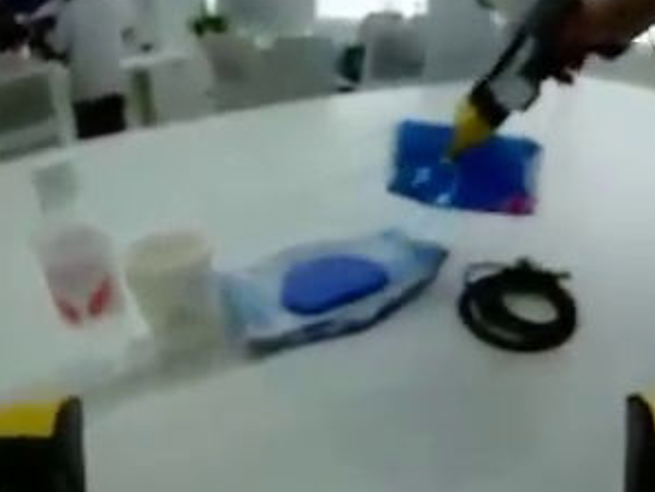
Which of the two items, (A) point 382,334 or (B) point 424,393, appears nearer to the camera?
(B) point 424,393

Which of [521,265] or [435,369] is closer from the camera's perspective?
[435,369]

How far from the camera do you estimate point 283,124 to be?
1047 mm

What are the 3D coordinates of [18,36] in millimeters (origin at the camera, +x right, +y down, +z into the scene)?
(-1777, -1131, 2036)

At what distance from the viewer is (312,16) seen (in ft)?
15.17

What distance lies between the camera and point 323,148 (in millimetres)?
864

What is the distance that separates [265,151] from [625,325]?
68.4cm

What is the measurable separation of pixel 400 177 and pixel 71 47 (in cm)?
270.4

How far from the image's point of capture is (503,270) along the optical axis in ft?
1.44

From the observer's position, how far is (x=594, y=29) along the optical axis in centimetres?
30.2

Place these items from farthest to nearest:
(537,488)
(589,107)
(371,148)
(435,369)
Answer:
(589,107)
(371,148)
(435,369)
(537,488)

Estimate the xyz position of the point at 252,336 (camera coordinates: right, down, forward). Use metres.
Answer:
(-0.060, 0.073, 0.368)

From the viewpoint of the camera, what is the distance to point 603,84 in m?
1.61

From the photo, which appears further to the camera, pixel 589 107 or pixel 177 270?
pixel 589 107

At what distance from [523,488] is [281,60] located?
5.883 ft

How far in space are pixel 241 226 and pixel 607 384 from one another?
0.45 metres

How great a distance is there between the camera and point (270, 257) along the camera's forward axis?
48.1cm

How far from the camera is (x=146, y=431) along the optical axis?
0.30 m

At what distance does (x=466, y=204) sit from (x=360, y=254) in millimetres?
134

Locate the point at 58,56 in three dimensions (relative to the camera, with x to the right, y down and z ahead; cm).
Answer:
(-162.4, -108.4, 229.2)

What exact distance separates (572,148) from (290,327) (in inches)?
28.43

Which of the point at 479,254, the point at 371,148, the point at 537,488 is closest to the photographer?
the point at 537,488

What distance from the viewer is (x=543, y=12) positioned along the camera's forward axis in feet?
0.97
